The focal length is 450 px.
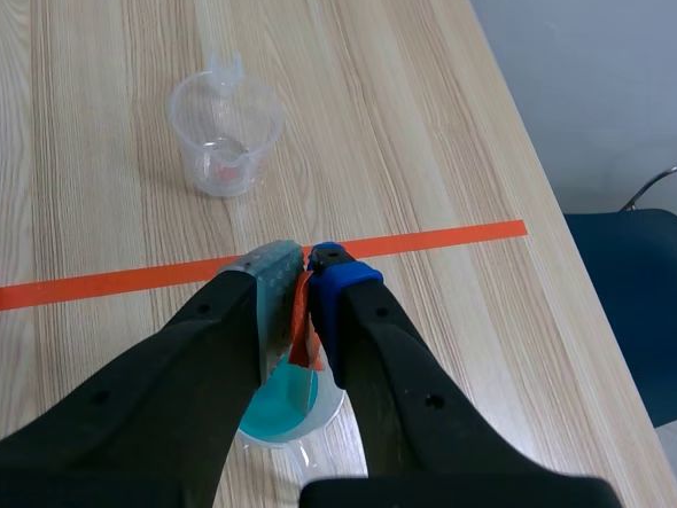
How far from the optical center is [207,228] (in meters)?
0.431

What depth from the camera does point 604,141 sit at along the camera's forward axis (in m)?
1.072

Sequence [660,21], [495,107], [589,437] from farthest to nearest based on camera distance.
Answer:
[660,21] > [495,107] > [589,437]

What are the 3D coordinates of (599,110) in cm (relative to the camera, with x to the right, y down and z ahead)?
(59.7, -32.9, 100.1)

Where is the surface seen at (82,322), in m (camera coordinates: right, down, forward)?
(-0.213, 0.057, 0.375)

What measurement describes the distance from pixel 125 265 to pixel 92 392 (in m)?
0.367

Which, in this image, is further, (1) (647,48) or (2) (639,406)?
(1) (647,48)

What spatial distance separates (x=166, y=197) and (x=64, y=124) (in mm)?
123

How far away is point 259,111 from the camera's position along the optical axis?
1.378ft

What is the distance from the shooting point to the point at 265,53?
52.1 cm

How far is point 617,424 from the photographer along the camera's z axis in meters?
0.471

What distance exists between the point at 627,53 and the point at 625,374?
2.298 ft

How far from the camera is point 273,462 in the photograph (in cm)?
37.4

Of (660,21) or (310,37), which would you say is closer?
(310,37)

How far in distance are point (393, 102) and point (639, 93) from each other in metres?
0.713

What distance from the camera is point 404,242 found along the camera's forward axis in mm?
481

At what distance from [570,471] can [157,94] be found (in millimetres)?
569

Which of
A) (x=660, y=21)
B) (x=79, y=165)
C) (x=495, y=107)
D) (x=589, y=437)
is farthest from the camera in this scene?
(x=660, y=21)

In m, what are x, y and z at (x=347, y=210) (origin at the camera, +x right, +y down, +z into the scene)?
(0.009, -0.046, 0.477)

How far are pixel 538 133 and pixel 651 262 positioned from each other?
1.321 feet

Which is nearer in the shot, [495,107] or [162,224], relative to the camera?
[162,224]

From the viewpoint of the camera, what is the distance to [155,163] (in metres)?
0.441

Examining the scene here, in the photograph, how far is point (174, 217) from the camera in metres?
0.427
